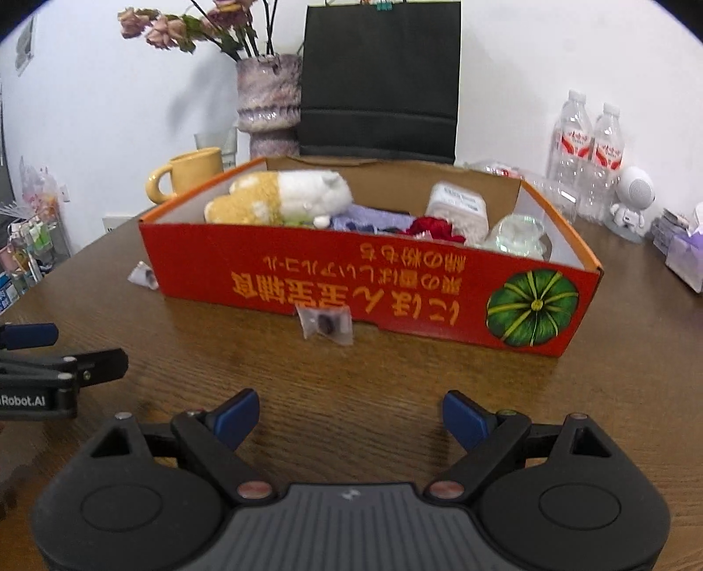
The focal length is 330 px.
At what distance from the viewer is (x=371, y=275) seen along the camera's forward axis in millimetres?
190

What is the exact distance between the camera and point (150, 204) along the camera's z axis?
0.853m

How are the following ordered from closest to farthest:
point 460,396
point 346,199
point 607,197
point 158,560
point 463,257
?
point 158,560
point 460,396
point 463,257
point 346,199
point 607,197

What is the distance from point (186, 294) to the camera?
244 mm

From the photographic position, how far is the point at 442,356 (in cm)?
19.9

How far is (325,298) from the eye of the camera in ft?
0.690

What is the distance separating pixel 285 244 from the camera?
7.48 inches

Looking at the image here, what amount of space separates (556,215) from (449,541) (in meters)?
0.269

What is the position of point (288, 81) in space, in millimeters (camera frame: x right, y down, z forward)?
(-111, -410, 454)

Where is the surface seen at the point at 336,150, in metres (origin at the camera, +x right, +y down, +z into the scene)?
(-0.026, -0.271, 0.484)

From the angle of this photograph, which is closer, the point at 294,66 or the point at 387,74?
the point at 387,74

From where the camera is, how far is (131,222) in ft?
1.402

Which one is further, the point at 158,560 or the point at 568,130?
the point at 568,130

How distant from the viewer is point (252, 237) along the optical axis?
0.192m

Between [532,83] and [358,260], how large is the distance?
52.8 centimetres

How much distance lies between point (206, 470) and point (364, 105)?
1.703ft

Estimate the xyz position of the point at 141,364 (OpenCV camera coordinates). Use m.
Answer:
(-0.144, 0.033, 0.189)

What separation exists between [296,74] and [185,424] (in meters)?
0.597

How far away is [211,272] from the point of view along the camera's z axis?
220 mm

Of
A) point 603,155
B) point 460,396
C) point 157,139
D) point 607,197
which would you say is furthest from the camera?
point 157,139

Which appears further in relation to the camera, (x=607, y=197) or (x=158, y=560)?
(x=607, y=197)

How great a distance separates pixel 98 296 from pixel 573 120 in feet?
2.308

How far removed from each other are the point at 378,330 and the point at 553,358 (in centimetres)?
12.6
